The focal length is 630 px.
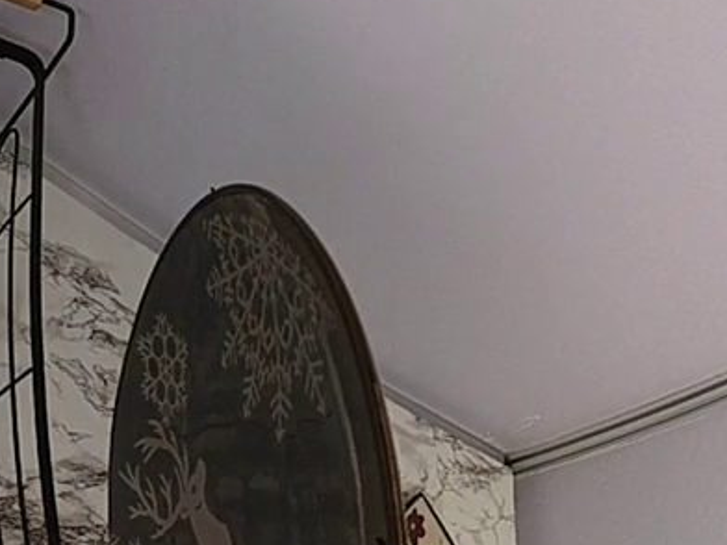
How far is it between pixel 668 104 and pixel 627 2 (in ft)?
0.346

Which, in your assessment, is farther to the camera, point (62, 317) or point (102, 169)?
point (102, 169)

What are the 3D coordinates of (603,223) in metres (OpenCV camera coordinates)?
(0.234, -0.047, 0.579)

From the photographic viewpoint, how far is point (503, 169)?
21.28 inches

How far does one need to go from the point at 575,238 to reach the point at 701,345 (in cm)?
29.4

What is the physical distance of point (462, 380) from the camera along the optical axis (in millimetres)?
807

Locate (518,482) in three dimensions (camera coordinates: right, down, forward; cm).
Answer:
(25.3, 34.9, 97.4)

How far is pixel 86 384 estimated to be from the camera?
49.2 centimetres

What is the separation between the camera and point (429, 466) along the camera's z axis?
79.6 centimetres

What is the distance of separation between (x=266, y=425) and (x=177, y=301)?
58 millimetres

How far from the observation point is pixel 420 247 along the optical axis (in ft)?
2.043

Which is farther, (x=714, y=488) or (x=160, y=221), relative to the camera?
(x=714, y=488)

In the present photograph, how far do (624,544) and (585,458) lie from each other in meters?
0.161

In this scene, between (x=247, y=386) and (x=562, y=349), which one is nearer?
(x=247, y=386)

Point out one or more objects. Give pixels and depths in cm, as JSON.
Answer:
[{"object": "dark plate", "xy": [247, 443], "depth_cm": 14.0}]

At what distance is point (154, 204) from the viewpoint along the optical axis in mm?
595

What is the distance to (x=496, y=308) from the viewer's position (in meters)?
0.689

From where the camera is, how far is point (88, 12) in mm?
441
